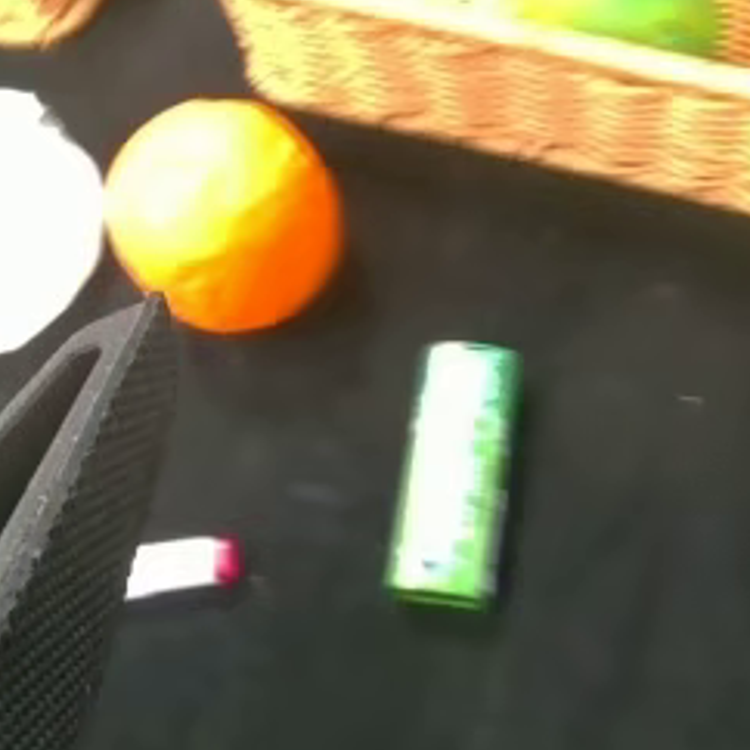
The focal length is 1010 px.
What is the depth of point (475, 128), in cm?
36.8
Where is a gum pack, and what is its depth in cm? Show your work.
Position in the image: (450, 469)
Opposite edges: (438, 606), (476, 342)
Span in the image = √((476 - 438)² + (606 - 342)²) = 267 px
Real span ≈ 8.4 cm
Depth = focal length × real span / span in the image = 1010 × 8.4 / 267 = 31.8 cm
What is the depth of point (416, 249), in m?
0.37
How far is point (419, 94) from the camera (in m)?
0.36
